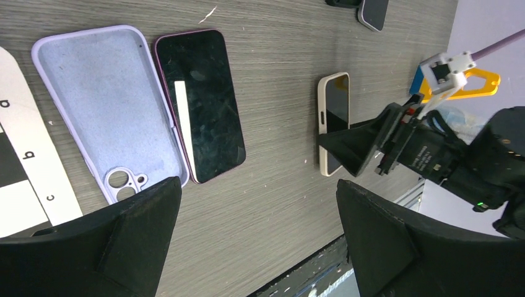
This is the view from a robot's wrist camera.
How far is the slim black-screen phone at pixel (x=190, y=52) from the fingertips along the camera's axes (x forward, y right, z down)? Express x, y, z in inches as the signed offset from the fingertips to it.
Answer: (3.7, -2.5, -4.2)
